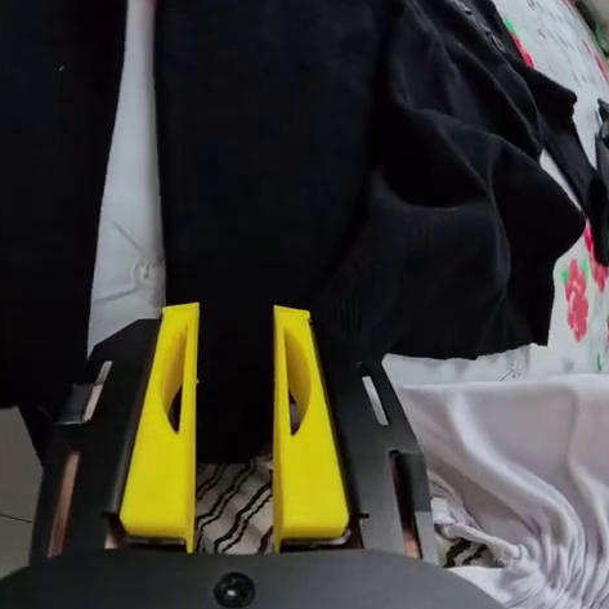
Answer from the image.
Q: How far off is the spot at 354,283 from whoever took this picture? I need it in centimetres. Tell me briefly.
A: The depth of the spot at 354,283 is 20.4 centimetres.
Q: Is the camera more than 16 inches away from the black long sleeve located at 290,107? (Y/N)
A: N
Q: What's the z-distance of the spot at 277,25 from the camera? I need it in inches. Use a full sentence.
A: Looking through the camera, the spot at 277,25 is about 7.6 inches away.
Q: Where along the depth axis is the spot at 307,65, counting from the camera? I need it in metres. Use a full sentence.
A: In camera coordinates, the spot at 307,65 has a depth of 0.202 metres.
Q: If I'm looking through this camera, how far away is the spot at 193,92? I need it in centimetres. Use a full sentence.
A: The distance from the camera to the spot at 193,92 is 17.1 centimetres.
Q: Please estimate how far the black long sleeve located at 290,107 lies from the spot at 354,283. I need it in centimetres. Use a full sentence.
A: The spot at 354,283 lies at a distance from the black long sleeve located at 290,107 of about 10.9 centimetres.
